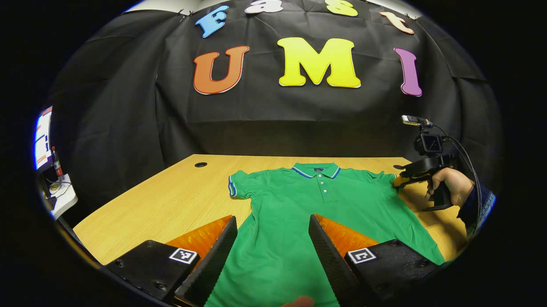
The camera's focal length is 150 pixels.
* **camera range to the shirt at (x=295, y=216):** 24.0 cm
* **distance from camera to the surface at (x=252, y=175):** 40.2 cm
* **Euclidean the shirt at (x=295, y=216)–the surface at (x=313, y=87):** 49.7 cm
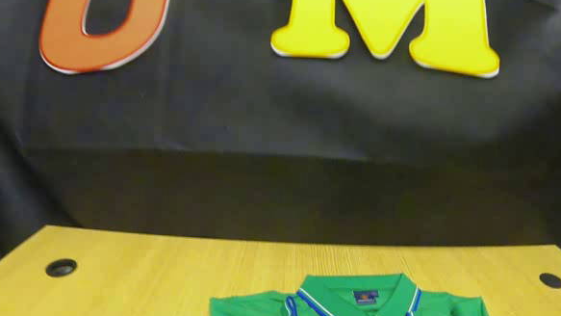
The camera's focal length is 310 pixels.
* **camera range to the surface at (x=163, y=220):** 52.3 cm
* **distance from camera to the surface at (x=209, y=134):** 46.8 cm
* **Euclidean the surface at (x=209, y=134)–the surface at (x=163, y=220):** 20.4 cm
